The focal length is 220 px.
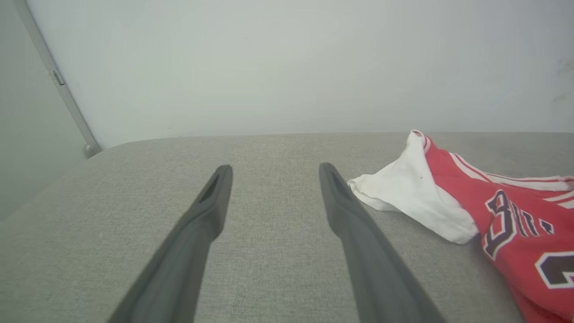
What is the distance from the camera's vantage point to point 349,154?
346mm

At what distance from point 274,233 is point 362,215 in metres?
0.167

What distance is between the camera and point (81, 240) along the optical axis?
0.229m

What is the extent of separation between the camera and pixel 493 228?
0.170 metres

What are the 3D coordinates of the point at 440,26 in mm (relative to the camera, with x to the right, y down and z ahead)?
(364, -301, 490)

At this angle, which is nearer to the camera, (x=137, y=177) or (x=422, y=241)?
(x=422, y=241)

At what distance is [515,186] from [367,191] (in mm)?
150

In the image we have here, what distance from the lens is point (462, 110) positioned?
0.589 m

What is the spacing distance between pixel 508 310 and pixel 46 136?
37.26 inches

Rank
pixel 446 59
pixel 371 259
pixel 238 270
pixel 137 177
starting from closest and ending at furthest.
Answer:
1. pixel 371 259
2. pixel 238 270
3. pixel 137 177
4. pixel 446 59

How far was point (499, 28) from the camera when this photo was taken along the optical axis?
1.581ft

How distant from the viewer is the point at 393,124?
24.46 inches

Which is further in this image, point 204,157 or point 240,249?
point 204,157

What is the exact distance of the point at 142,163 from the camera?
1.189ft

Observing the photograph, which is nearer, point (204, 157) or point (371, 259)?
point (371, 259)

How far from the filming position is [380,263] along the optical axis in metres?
0.058

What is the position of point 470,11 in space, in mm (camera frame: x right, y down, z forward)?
(425, -329, 470)

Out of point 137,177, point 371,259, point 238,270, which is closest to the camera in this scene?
point 371,259

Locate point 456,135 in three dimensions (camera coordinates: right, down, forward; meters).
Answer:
(0.328, -0.037, 0.406)

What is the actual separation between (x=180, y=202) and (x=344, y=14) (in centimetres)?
51.6

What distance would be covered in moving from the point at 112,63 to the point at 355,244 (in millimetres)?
763

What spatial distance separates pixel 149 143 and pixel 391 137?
1.575 ft

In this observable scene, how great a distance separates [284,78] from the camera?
22.58 inches
